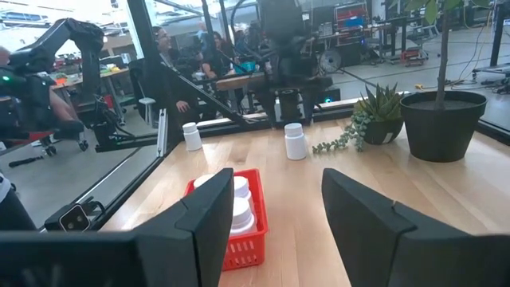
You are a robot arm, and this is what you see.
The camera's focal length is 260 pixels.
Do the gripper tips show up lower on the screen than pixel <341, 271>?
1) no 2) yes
1) no
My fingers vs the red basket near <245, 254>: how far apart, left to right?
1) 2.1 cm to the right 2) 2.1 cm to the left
2) 2.1 cm to the left
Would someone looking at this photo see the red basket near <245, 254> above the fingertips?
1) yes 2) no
2) no
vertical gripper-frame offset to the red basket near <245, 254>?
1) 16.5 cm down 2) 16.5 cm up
1) 16.5 cm down
